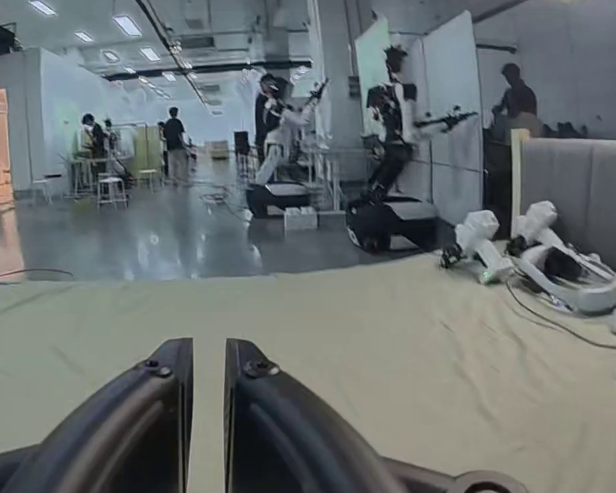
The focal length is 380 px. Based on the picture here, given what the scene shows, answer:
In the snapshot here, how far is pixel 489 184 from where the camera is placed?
288.4cm

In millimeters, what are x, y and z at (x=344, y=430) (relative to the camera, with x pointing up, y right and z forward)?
(-38, 9, 75)

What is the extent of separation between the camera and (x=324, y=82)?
5634 mm

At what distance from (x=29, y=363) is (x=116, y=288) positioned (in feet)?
1.39

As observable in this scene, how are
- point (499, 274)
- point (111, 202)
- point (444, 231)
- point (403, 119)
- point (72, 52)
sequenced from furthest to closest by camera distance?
point (72, 52) > point (111, 202) > point (444, 231) > point (403, 119) > point (499, 274)

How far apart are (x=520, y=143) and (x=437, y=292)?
2.248 ft

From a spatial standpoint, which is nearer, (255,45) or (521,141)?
(521,141)

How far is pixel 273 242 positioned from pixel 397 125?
144.2cm

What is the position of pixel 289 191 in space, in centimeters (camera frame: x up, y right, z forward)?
(59.4, -19.1, 411.0)

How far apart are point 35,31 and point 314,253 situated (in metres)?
7.00

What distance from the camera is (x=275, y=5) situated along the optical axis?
6377 mm

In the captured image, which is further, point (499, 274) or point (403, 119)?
point (403, 119)

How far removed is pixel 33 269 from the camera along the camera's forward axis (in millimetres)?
2441

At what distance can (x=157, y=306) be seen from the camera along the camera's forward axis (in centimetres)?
87.9

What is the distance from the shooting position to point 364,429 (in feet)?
1.65

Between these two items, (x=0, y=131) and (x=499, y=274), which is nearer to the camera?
(x=499, y=274)

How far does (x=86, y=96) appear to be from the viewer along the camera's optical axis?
20.091 ft

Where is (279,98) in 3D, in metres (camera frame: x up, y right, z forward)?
(1.634, -0.282, 4.014)

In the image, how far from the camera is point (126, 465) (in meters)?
0.06

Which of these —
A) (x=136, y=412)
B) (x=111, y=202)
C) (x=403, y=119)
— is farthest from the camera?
(x=111, y=202)

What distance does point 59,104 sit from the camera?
5.63 m

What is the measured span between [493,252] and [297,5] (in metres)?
7.09

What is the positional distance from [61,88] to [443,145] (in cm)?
658.2
